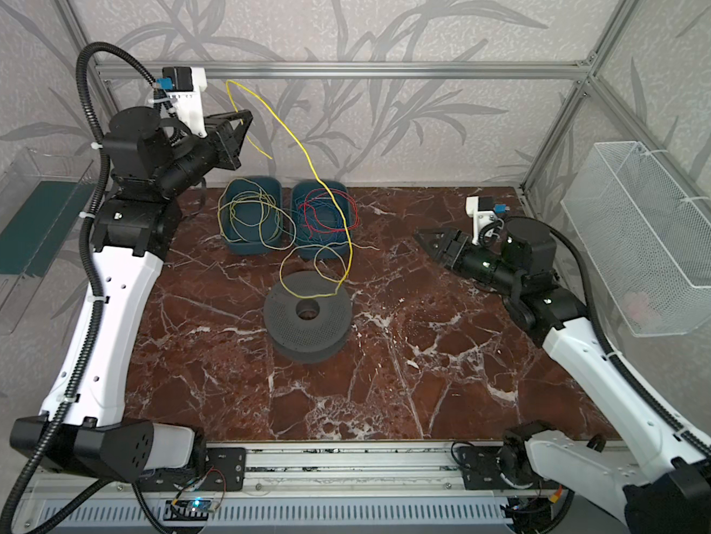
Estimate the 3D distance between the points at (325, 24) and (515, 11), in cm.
42.4
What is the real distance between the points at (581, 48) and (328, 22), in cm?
60.4
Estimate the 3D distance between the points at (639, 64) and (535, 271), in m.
0.632
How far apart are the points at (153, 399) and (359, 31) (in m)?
0.932
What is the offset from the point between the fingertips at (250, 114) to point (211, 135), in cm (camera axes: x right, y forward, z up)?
-3.7, -8.7, -5.1
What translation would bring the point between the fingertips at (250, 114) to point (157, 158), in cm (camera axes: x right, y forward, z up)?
-8.2, -15.3, -9.2
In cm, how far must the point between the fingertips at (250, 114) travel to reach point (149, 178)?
21.4
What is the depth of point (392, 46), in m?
0.949
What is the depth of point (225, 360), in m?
0.891
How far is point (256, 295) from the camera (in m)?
0.999
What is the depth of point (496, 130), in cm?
114.6
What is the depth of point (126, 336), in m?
0.430
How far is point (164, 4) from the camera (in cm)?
86.5
